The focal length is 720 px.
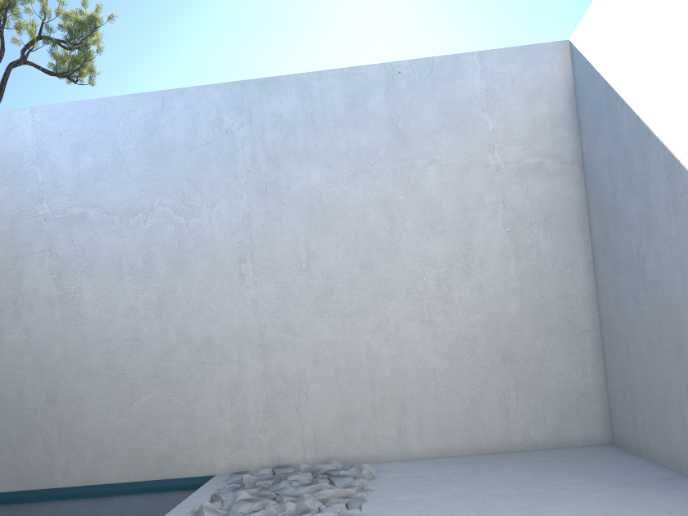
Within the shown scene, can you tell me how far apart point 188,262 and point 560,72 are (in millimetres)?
2876

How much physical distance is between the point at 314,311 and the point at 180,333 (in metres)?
0.96

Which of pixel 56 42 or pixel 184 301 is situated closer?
pixel 56 42

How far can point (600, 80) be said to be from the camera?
4.56m

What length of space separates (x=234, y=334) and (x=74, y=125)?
1.91 metres

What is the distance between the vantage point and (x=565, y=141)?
507 cm

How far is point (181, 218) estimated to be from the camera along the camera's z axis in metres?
5.13

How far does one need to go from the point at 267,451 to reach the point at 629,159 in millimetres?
2929

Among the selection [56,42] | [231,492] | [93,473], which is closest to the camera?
[56,42]

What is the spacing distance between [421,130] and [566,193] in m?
1.07

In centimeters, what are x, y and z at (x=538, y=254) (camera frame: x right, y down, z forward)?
(132, -2, 498)

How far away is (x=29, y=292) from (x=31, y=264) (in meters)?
0.20

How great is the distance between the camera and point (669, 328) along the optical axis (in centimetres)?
375

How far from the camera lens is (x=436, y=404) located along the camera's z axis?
193 inches

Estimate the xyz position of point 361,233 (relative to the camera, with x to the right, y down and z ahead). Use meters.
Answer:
(0.12, -0.17, 5.06)

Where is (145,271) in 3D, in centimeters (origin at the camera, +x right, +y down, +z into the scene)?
(-141, 9, 510)

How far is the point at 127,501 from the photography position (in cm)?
445

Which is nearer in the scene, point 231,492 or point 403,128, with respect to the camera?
point 231,492

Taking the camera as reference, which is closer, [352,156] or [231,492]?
[231,492]

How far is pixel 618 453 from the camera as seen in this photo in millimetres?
4409

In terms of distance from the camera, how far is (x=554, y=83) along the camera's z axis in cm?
512

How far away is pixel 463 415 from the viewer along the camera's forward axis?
4873 millimetres

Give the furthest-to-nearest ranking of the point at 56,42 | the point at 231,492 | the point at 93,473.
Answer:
1. the point at 93,473
2. the point at 231,492
3. the point at 56,42
